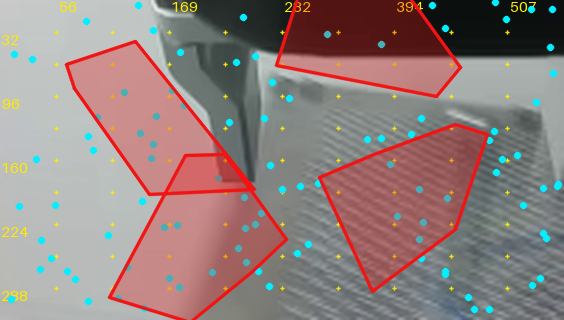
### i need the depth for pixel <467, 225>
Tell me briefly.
The camera is 60.2 centimeters from pixel <467, 225>.

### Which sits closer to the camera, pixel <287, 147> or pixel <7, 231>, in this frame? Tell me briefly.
Pixel <287, 147> is nearer the lens.

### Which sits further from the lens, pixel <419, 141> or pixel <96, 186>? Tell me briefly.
Pixel <96, 186> is the more distant one.

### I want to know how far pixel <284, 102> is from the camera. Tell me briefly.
The depth is 79.2 centimeters.

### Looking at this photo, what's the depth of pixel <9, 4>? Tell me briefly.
131.7 centimeters or so.

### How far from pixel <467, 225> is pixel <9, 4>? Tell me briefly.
~94.1 centimeters

